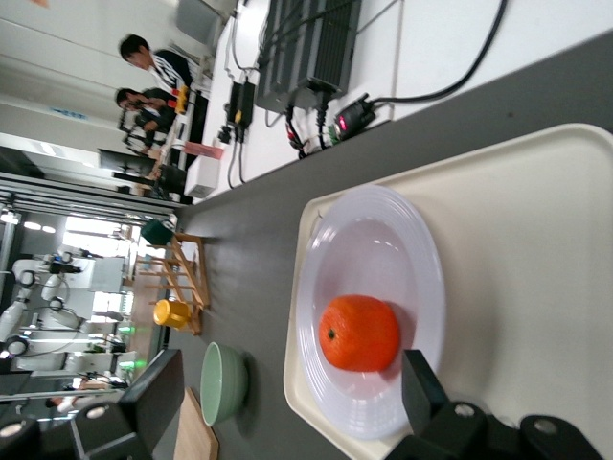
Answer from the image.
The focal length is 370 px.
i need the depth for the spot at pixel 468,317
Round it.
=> roughly 27 centimetres
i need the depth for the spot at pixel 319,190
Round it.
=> roughly 52 centimetres
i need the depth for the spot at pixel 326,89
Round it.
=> roughly 50 centimetres
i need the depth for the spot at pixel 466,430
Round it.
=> roughly 10 centimetres
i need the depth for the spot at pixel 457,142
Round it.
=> roughly 31 centimetres
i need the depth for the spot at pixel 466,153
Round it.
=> roughly 28 centimetres
